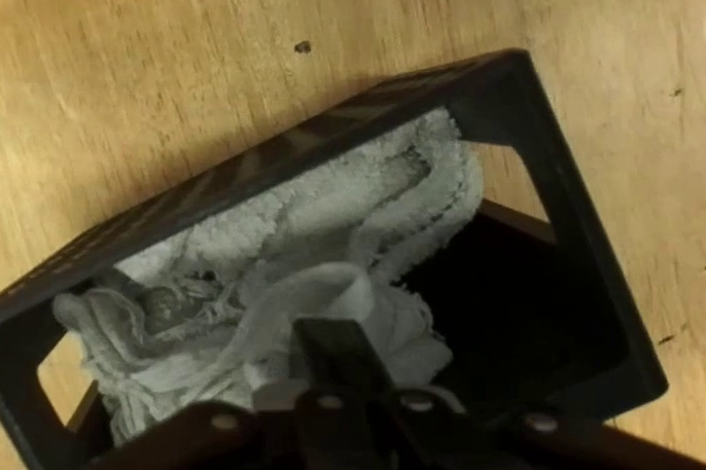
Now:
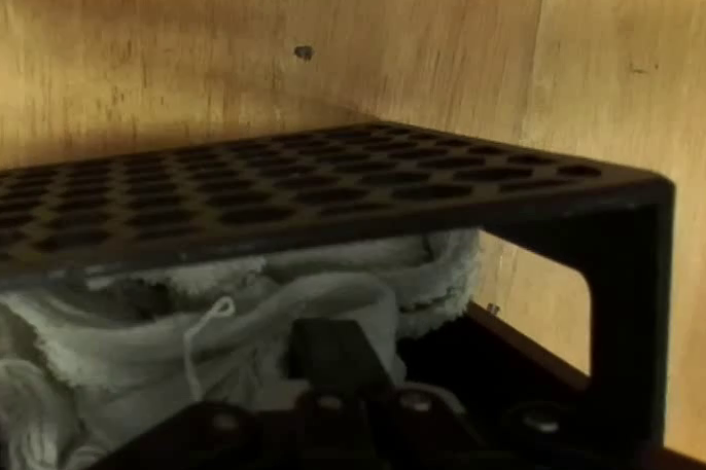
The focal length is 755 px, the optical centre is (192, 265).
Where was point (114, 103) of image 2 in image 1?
[163, 144]
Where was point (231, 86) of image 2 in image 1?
[251, 97]
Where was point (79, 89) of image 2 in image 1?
[133, 144]
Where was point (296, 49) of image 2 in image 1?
[296, 47]
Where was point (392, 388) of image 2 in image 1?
on the gripper
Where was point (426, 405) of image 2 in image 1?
on the gripper
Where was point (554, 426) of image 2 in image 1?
on the gripper
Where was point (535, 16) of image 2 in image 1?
out of view
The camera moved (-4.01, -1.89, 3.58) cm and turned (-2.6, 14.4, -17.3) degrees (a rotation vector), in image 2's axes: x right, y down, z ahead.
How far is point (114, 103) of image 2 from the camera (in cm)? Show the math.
Match in image 1: (163, 144)
Lens distortion: small
Without the rotation = (163, 144) rotated by (2.6, -14.4, 17.3) degrees = (14, 71)
Shift in x = 14 − 114 = -100 px
Pixels from centre = 14 − 192 = -178 px
Depth = (focal length × move right − pixels from centre × move ahead) / shift = (755 × (-4.01) − (-178) × 3.58) / (-100) = (-3027.55 − (-637.24)) / (-100) = -2390.31 / (-100) = 23.9 cm
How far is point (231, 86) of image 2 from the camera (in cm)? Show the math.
Match in image 1: (251, 97)
Lens distortion: small
Without the rotation = (251, 97) rotated by (2.6, -14.4, 17.3) degrees = (116, 57)
Shift in x = 116 − 231 = -115 px
Pixels from centre = 116 − 192 = -76 px
Depth = (focal length × move right − pixels from centre × move ahead) / shift = (755 × (-4.01) − (-76) × 3.58) / (-115) = (-3027.55 − (-272.08)) / (-115) = -2755.47 / (-115) = 24.0 cm
